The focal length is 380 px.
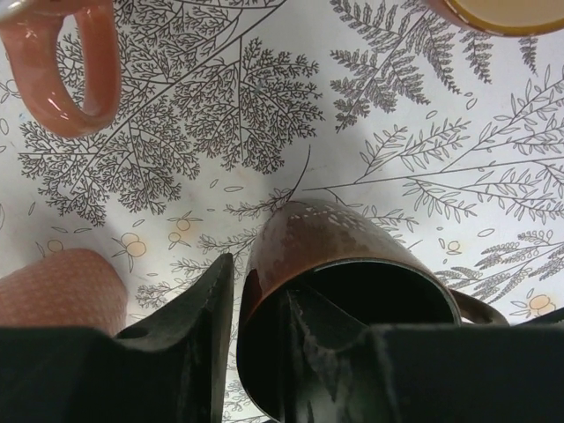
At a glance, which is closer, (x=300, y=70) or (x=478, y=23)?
(x=478, y=23)

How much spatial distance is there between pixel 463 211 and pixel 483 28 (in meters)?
0.106

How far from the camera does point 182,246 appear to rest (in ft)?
0.647

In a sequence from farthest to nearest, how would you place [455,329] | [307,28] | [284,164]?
[284,164], [307,28], [455,329]

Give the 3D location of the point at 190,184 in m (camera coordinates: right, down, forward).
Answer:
(-0.044, -0.013, 0.182)

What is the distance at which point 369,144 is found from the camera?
177 mm

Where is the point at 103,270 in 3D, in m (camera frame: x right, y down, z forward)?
(-0.093, 0.030, 0.191)

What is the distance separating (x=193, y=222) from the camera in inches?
7.52

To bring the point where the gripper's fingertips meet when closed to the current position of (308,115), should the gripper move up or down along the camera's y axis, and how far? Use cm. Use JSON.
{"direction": "up", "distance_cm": 6.2}

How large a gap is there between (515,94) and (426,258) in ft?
0.285

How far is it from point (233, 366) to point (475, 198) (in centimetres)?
16.9

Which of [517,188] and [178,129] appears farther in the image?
[517,188]

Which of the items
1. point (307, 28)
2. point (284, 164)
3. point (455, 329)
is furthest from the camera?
point (284, 164)

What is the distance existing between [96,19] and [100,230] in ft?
0.345

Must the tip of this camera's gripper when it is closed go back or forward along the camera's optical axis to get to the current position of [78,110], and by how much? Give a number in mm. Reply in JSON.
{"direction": "back", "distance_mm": 49}

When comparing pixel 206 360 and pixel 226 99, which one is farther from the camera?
pixel 226 99

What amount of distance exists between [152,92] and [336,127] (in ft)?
0.269

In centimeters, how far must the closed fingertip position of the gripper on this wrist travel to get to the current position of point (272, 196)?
4.7

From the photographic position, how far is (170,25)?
151 mm

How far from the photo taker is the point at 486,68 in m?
0.165

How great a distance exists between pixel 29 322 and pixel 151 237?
71mm

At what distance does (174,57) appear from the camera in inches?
6.15

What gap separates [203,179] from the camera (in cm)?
18.1

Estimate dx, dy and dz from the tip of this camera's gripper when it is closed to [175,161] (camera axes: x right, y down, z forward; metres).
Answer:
(-0.038, -0.043, 0.028)

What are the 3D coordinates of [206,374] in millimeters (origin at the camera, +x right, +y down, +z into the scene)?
(-19, 40, 92)

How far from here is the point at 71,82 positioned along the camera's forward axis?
0.158m

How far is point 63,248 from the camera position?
0.638 ft
